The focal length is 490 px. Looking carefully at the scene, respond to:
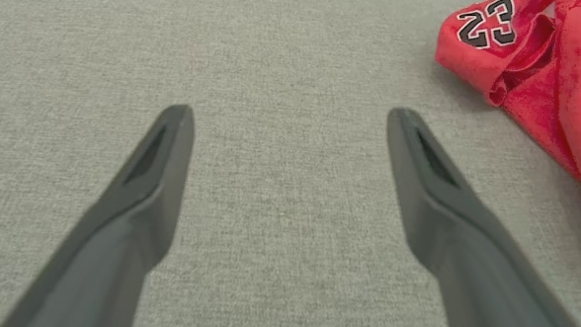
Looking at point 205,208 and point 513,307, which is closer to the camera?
point 513,307

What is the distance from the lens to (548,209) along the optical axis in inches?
9.42

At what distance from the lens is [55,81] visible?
0.253 metres

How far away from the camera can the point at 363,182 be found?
23.4 centimetres

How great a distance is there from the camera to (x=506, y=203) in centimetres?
23.8

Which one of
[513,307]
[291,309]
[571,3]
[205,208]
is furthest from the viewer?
[571,3]

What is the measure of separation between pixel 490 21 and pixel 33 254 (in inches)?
10.61

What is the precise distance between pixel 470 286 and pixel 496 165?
0.201 metres

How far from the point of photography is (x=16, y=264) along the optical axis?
184 mm

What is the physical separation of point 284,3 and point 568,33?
189 millimetres

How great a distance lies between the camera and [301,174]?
232 millimetres

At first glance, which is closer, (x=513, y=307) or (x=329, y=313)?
(x=513, y=307)

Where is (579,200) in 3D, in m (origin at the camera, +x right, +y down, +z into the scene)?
(0.144, 0.018, 0.247)

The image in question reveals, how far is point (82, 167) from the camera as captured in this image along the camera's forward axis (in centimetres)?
21.7

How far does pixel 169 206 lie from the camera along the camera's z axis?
0.284ft

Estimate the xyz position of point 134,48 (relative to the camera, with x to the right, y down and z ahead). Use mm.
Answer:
(-94, -69, 282)

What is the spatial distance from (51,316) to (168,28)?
10.53 inches

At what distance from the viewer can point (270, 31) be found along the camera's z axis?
31.5 centimetres

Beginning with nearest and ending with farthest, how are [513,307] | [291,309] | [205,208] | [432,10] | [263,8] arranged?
[513,307] → [291,309] → [205,208] → [263,8] → [432,10]

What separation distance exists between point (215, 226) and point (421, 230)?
0.437 feet

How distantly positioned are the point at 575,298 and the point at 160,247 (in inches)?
7.59

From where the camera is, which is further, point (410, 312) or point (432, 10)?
point (432, 10)

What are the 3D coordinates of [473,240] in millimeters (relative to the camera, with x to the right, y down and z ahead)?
(28, 11, 76)
